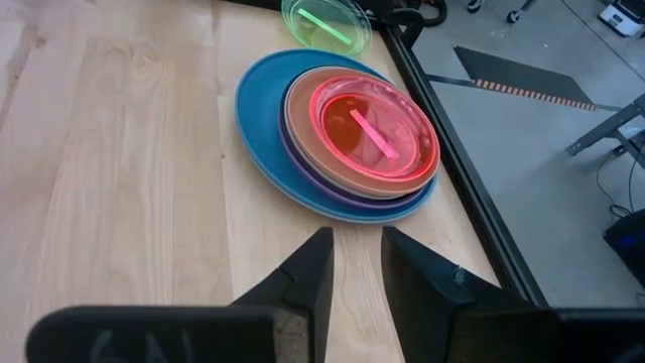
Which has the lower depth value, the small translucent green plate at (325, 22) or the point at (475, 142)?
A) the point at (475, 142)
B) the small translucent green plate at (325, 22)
B) the small translucent green plate at (325, 22)
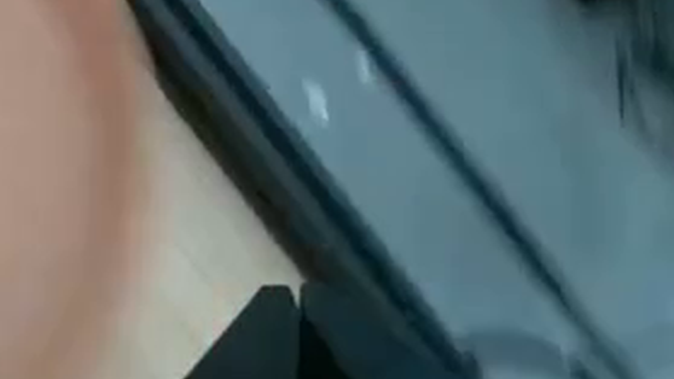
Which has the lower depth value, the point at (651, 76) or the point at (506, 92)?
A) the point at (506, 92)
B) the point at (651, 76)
A) the point at (506, 92)
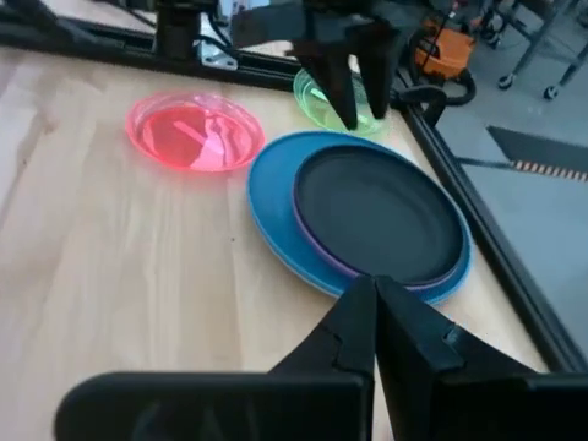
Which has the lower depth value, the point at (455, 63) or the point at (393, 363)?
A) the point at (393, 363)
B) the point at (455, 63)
A) the point at (393, 363)
